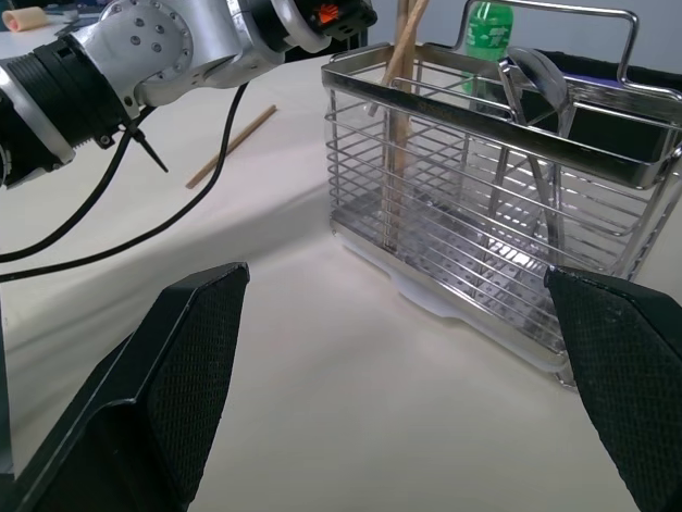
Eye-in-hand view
[request] How much distance separates the camera from point [23, 164]? [m]
[reply] Point [23, 164] sits about 0.232 m away.
[request] Tell which is farther away: point [10, 110] or point [211, 331].
[reply] Point [10, 110] is the more distant one.
[request] does the camera sit more than 0.2 m from point [548, 373]
(yes/no)
[reply] Yes.
[request] What's the depth of point [503, 39] in this frame? [m]
[reply] 0.571 m, roughly.
[request] Tell me how far into the scene point [120, 38] sits, measured from the camera. [m]
[reply] 0.236 m from the camera.
[request] distance from camera to point [513, 296]? [m]
[reply] Point [513, 296] sits about 0.247 m away.
[request] So how far is point [513, 296] from point [10, 110]? [m]
[reply] 0.288 m
